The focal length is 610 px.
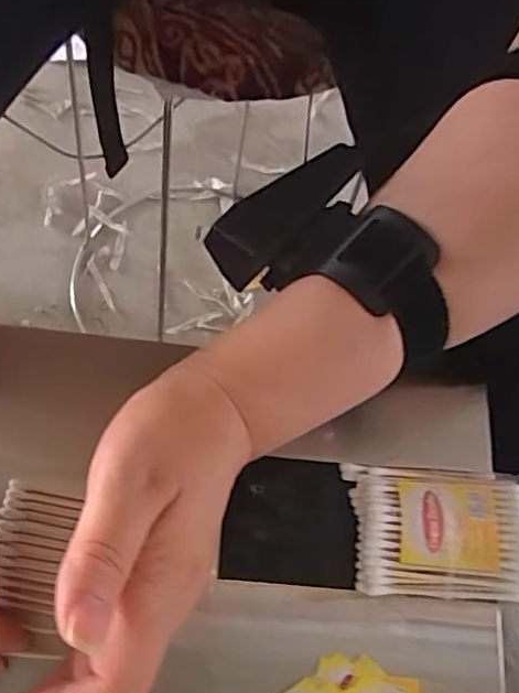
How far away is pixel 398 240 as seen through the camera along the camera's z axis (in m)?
0.26

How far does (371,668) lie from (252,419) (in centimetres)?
12.0

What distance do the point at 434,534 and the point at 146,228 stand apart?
0.74 meters

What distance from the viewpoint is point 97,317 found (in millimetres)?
848

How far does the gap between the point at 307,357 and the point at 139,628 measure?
0.394 feet

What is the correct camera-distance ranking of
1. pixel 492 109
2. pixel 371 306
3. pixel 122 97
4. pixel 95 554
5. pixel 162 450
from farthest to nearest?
pixel 122 97 → pixel 492 109 → pixel 371 306 → pixel 162 450 → pixel 95 554

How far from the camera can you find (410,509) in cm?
27.8

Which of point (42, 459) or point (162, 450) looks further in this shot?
point (42, 459)

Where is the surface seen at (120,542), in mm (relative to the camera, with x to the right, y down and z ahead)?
(-43, 61, 178)

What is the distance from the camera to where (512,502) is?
0.29 m

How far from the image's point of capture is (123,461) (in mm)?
195

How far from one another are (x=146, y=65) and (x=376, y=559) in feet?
1.23

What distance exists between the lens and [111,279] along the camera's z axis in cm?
88.9

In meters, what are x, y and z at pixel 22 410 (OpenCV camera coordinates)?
(-0.128, 0.034, 0.318)

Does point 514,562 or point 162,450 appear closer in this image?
point 162,450

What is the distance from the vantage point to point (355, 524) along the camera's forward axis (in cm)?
28.1

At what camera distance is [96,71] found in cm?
47.2

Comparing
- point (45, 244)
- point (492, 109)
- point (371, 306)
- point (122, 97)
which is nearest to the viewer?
point (371, 306)

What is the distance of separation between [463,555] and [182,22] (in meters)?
0.39

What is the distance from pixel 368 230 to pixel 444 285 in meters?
0.04

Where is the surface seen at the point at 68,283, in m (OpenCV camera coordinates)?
(-0.270, -0.082, 0.872)

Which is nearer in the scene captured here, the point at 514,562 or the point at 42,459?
the point at 514,562

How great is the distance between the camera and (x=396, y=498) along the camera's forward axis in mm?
281
